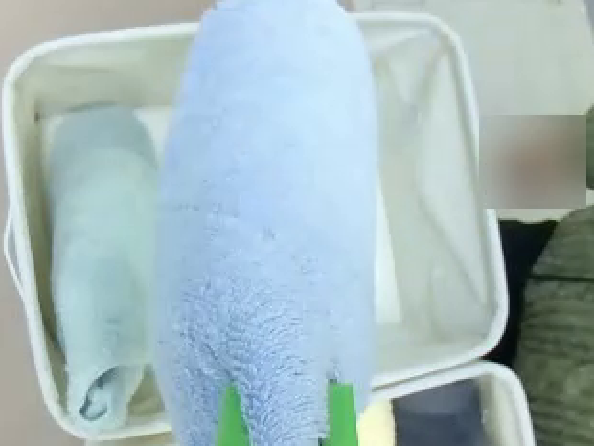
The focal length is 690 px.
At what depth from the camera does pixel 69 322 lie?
1.116 feet

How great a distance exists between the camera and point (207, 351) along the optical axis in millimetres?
152

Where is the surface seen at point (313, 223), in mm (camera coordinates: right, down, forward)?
(4, 0, 166)

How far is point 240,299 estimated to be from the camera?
0.153 m

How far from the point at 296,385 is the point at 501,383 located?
0.318 meters

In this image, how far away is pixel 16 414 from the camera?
46.6 cm

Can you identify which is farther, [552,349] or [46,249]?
[552,349]

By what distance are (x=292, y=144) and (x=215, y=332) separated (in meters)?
0.052

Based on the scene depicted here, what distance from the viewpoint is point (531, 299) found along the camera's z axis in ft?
1.779

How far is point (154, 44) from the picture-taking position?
38.6 centimetres

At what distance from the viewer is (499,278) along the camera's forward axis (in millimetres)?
433

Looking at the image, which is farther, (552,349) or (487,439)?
(552,349)

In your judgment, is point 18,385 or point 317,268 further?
point 18,385

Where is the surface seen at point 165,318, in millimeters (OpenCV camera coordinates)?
(-32, 23, 165)

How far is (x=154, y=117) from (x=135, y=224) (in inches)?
4.42

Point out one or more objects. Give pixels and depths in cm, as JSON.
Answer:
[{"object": "towel", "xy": [267, 228], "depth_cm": 16.1}]

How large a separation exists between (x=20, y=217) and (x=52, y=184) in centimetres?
6.0

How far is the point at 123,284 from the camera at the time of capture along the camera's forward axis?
0.363 m
